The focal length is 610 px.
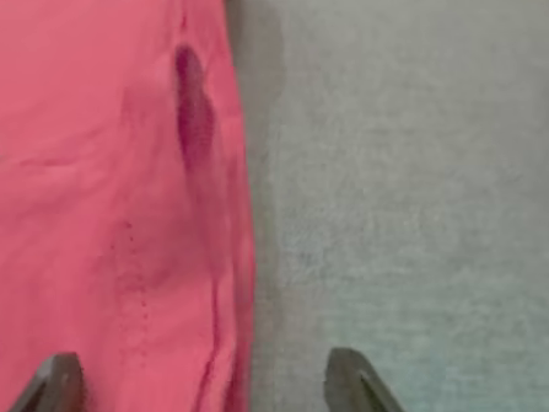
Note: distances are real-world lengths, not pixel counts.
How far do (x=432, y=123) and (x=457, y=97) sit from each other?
1.6 cm

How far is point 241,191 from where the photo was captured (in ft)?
0.402

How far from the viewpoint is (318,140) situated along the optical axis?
6.17 inches

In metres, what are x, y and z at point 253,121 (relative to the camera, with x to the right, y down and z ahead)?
(-0.006, -0.021, 0.161)

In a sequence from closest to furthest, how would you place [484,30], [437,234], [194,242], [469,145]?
[194,242], [437,234], [469,145], [484,30]

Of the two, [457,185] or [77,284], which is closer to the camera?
[77,284]

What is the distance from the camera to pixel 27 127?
0.139 metres

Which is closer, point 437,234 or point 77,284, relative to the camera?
point 77,284

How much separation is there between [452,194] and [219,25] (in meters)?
0.069

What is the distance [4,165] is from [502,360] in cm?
10.7

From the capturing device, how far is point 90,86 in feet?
0.492

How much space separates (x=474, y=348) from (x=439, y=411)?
0.016 m

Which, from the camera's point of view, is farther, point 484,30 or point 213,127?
point 484,30

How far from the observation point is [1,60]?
6.36 inches

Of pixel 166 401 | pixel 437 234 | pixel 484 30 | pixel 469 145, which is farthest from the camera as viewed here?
pixel 484 30

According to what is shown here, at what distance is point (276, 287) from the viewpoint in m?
0.117

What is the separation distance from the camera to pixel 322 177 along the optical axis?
14.5 cm

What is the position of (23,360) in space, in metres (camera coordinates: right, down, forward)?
(-0.042, 0.025, 0.095)

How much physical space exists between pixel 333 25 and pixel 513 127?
0.238ft

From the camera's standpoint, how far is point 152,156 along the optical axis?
0.394ft

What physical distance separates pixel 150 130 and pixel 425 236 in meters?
0.061

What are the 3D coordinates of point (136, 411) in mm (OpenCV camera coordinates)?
(-21, 31, 87)

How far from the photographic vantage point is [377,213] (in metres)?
0.137
